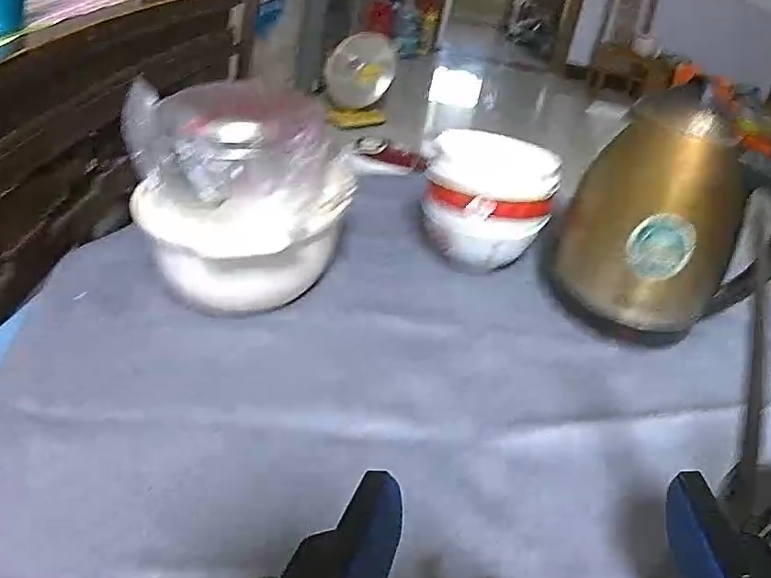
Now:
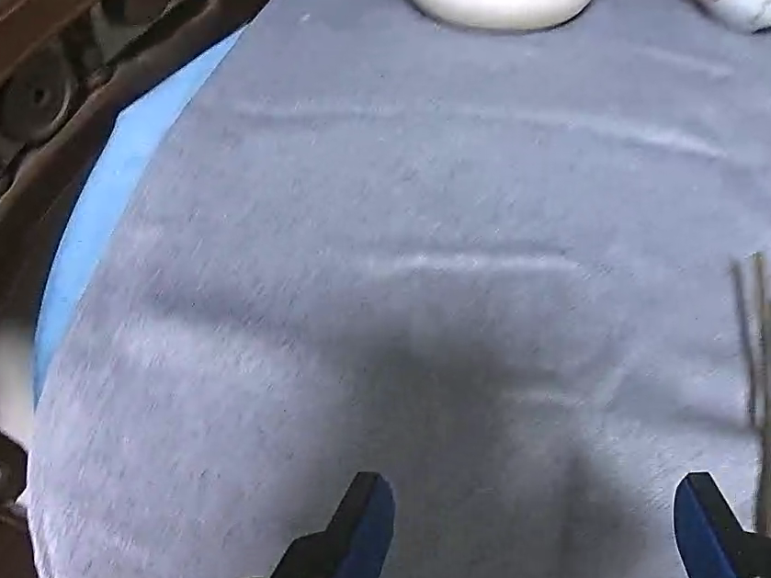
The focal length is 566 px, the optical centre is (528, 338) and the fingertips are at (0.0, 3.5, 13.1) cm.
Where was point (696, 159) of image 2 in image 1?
[399, 446]
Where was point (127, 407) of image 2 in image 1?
out of view
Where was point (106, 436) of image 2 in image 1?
out of view
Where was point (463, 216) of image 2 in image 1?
[189, 531]
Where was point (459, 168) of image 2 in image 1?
[188, 480]
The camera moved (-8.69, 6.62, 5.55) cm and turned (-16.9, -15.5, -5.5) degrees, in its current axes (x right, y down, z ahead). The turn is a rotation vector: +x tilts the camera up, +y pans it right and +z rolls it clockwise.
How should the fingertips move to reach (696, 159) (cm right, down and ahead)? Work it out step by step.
In image 1: (399, 446)
Lens distortion: too large to triangulate
Estimated depth: about 31.6 cm
Right of the camera: about 10.0 cm
Down from the camera: about -10.7 cm
Offset = (right, down, depth) - fingertips = (10.0, -10.7, 31.6) - (0.0, 3.5, 13.1) = (10.0, -14.2, 18.5) cm
Would the fingertips close on that exact spot? no
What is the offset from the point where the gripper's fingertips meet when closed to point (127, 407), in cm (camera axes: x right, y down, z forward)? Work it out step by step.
In image 1: out of view, so can't triangulate
Estimated depth: about 19.4 cm
Right of the camera: about -17.0 cm
Down from the camera: about 2.9 cm
Offset = (right, down, depth) - fingertips = (-17.0, 2.9, 19.4) - (0.0, 3.5, 13.1) = (-17.0, -0.6, 6.3) cm
Would the fingertips close on that exact spot? no
